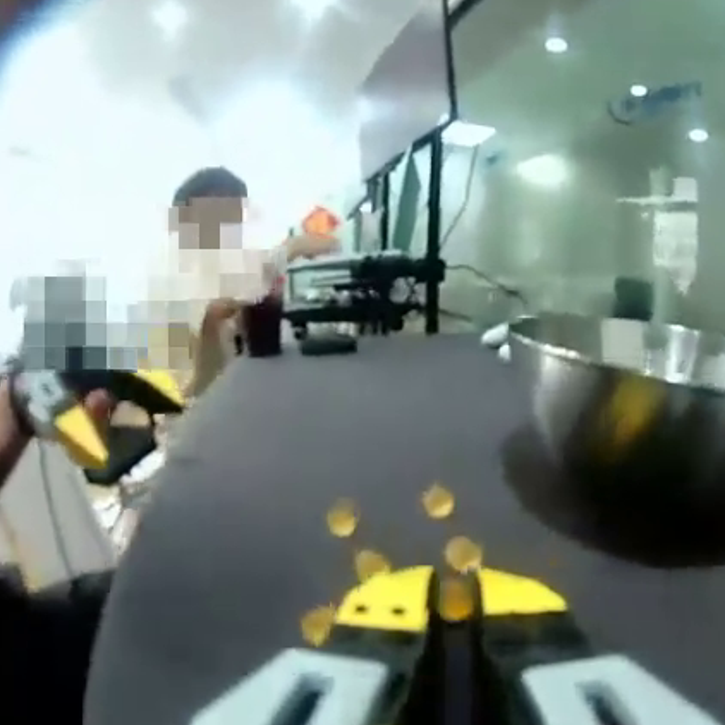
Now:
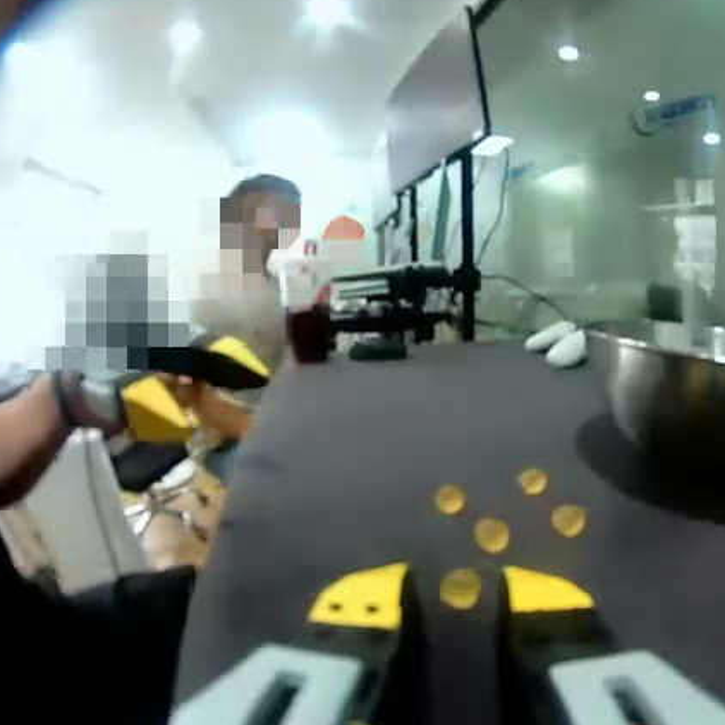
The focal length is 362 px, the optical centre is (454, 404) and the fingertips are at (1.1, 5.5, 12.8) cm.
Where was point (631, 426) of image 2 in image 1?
[556, 445]
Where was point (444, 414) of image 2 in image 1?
[369, 418]
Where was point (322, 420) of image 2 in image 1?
[250, 420]
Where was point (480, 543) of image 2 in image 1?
[359, 574]
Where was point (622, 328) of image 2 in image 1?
[564, 330]
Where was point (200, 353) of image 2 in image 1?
[120, 375]
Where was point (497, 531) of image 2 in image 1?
[377, 564]
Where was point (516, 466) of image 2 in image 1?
[424, 483]
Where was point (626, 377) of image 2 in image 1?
[550, 390]
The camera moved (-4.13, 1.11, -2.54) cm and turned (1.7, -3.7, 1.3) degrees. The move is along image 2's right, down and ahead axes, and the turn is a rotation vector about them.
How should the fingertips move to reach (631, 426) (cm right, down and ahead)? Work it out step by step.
Same point in image 1: (556, 445)
Lens distortion: too large to triangulate
Estimated depth ~ 19.6 cm
Right of the camera ~ 10.5 cm
Down from the camera ~ 1.3 cm
From the fingertips = (right, down, depth) - fingertips = (10.5, 1.3, 19.6) - (1.1, 5.5, 12.8) = (9.4, -4.2, 6.8) cm
Between the fingers? no
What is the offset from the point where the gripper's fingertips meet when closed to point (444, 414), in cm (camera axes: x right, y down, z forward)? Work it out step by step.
Same point in image 1: (369, 418)
Lens distortion: small
Without the rotation = (369, 418) rotated by (-1.7, 3.7, -1.3) degrees = (394, 430)
Disparity in x = 394 - 444 = -50 px
Pixels from centre = 394 - 454 = -60 px
Depth = (focal length * move right - pixels from centre * move ahead) / disparity = (362 * (-4.13) - (-60) * (-2.54)) / (-50) = (-1495.06 - 152.4) / (-50) = -1647.46 / (-50) = 32.9 cm
Right of the camera = (x - centre x) * depth / focal length = (444 - 454) * 32.9 / 362 = -0.9 cm
Down from the camera = (y - centre y) * depth / focal length = (414 - 404) * 32.9 / 362 = 0.9 cm
From the fingertips = (right, down, depth) - fingertips = (-0.9, 0.9, 32.9) - (1.1, 5.5, 12.8) = (-2.0, -4.6, 20.1) cm
Between the fingers? no
